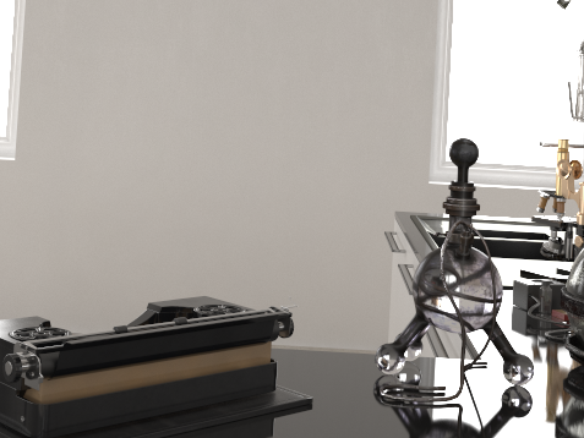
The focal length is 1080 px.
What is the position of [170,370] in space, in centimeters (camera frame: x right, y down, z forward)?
(-13, 16, 122)

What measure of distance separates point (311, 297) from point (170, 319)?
4.11m

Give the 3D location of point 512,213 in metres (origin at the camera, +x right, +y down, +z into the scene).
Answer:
(1.09, -0.03, 5.37)

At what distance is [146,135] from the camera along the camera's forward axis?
17.7 feet

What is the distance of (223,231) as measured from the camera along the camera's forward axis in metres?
5.42

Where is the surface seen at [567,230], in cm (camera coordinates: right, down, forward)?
(56, 2, 224)

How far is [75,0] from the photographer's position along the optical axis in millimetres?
5312

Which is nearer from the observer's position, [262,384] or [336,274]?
[262,384]

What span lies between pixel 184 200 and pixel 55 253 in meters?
0.69

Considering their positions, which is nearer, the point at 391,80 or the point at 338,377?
the point at 338,377

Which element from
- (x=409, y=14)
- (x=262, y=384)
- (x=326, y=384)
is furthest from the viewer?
(x=409, y=14)

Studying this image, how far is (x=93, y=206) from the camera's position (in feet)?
17.8

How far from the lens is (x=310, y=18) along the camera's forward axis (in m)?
5.29

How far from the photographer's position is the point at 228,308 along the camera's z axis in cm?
135

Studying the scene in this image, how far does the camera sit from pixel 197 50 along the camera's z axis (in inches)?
210

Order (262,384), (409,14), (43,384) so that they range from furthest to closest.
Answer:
(409,14) → (262,384) → (43,384)

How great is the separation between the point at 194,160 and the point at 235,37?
25.4 inches

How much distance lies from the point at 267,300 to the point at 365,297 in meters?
0.48

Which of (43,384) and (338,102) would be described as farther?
(338,102)

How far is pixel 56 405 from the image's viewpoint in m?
1.11

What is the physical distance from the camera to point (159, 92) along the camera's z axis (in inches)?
211

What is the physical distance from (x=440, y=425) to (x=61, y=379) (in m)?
0.42

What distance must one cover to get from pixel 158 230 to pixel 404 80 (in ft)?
4.67
